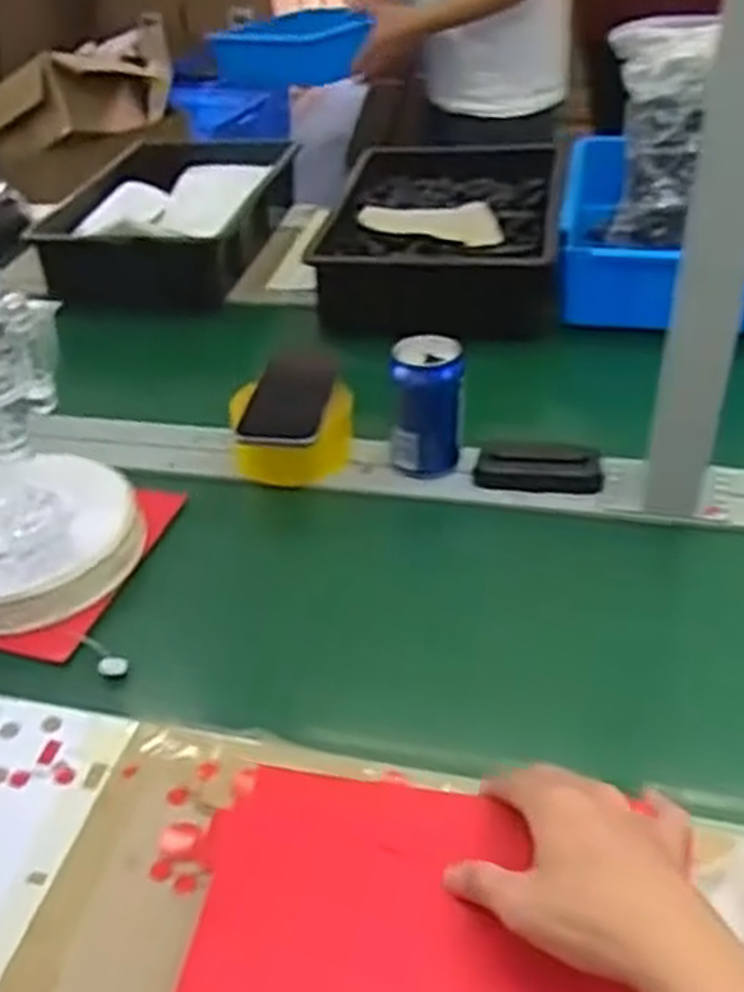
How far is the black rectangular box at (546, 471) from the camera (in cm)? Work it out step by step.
Edge pixels: (473, 468), (604, 475)
Real size ≈ 11.4 cm
Apparent size = √((604 - 473)² + (475 - 468)²) = 131 px
Focal length ≈ 1000 px
Distance from the camera = focal length × real size / apparent size = 1000 × 11.4 / 131 = 87.0 cm
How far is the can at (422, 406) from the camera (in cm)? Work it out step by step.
Edge pixels: (427, 334), (427, 478)
Real size ≈ 12.6 cm
Apparent size = 478 - 334 = 144 px
Distance from the camera = focal length × real size / apparent size = 1000 × 12.6 / 144 = 87.5 cm
